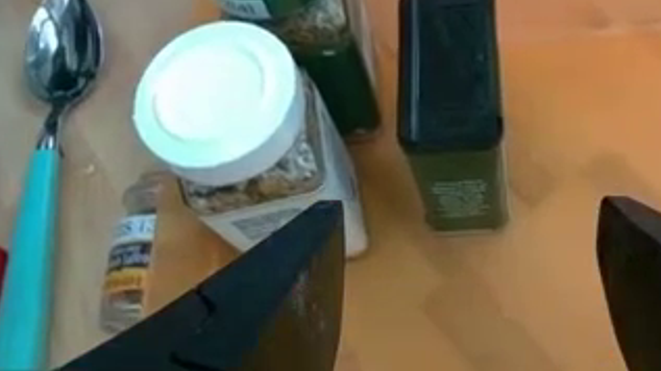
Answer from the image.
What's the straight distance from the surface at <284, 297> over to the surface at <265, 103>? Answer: About 11.0cm
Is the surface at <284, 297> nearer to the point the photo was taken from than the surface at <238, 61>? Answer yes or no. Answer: Yes
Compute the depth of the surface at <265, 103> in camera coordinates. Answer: About 18.0cm
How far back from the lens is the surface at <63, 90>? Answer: About 32.6cm
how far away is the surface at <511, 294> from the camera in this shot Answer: About 25.1cm
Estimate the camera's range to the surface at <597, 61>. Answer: About 27.8cm
